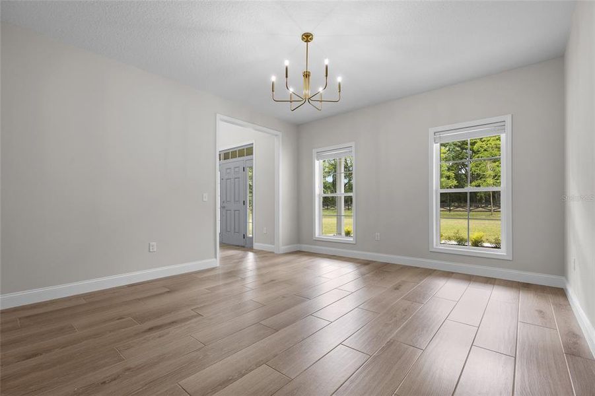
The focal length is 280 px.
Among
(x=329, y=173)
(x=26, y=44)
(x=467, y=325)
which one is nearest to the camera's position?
(x=467, y=325)

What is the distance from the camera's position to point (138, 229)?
3.52m

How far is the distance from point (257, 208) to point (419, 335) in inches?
178

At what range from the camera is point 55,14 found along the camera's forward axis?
8.34 feet

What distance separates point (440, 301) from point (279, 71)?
3277mm

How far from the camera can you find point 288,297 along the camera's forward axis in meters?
2.89

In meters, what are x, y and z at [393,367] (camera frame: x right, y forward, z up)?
(0.57, 1.66, -1.02)

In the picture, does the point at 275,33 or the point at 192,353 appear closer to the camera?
the point at 192,353

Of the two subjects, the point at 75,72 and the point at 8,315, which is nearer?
the point at 8,315

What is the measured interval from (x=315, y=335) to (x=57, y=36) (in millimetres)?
3865

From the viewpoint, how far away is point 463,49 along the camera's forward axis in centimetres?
309

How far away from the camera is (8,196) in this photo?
2.64 meters

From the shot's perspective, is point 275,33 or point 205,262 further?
point 205,262

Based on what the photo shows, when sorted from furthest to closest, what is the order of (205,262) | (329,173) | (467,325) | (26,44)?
(329,173) → (205,262) → (26,44) → (467,325)

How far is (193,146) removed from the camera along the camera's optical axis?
413 centimetres

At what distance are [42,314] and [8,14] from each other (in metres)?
2.76

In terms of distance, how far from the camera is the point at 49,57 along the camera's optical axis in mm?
2900

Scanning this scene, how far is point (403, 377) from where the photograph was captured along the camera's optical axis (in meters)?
1.57

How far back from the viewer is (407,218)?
443cm

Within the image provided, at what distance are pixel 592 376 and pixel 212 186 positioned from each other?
4290 mm

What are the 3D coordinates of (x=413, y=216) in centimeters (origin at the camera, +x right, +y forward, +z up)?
(183, 436, -29)

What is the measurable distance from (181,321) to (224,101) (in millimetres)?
3467

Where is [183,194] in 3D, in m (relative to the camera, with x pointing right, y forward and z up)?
(-1.65, 4.00, 0.05)
